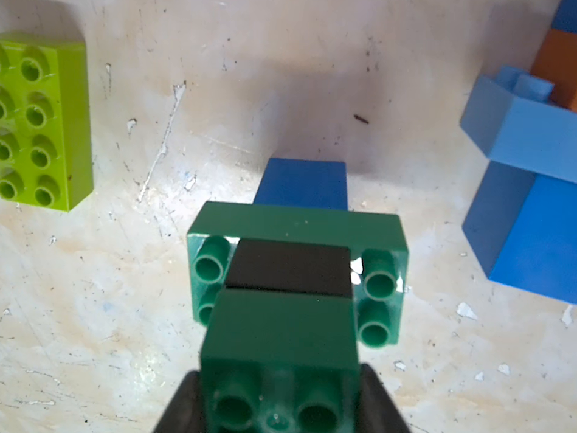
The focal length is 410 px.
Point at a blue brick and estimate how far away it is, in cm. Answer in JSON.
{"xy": [542, 225], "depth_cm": 13.1}
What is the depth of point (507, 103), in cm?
12.2
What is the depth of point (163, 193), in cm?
18.4
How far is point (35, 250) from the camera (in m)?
0.206
